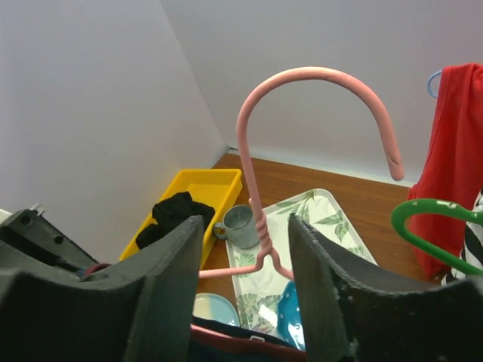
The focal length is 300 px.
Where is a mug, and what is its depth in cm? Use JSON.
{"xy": [237, 224], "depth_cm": 77.1}
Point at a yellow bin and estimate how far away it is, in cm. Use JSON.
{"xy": [215, 188], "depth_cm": 98.9}
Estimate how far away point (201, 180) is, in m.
1.013
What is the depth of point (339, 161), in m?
0.869
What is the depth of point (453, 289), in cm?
3.5
